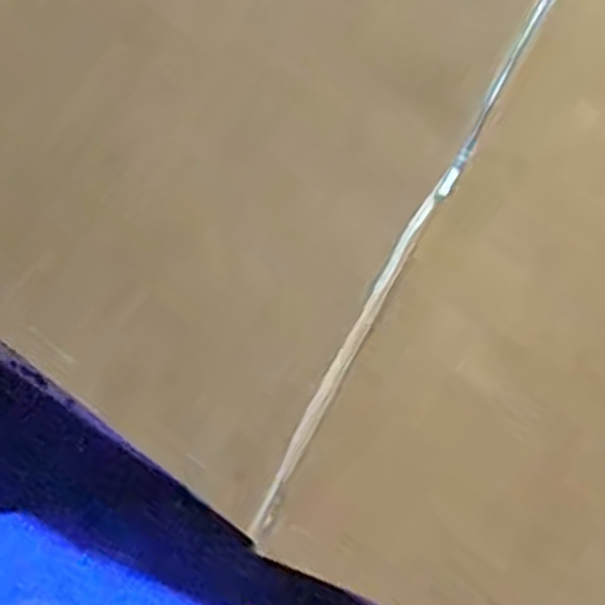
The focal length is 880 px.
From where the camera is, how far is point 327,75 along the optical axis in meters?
0.395

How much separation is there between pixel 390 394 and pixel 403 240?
65mm

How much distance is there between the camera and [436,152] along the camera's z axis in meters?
0.386

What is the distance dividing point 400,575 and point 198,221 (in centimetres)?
16.5

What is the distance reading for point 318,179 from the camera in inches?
15.15

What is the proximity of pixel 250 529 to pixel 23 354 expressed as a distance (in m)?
0.119

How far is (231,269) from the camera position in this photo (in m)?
0.377

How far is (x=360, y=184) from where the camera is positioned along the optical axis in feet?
1.259

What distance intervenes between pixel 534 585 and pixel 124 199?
0.229m

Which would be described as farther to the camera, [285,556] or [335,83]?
[335,83]

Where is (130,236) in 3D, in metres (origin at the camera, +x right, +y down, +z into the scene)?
(-0.074, -0.029, 0.377)

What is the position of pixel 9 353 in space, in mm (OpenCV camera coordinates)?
(-125, 21, 372)

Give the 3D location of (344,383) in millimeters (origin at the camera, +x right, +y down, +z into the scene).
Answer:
(17, 32, 363)

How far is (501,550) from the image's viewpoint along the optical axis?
364 millimetres

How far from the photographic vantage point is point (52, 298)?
1.218 feet

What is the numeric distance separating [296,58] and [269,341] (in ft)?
0.427

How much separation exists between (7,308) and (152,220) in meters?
0.072

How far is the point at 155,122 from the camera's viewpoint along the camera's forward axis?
385 mm

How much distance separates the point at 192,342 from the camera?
0.371 meters
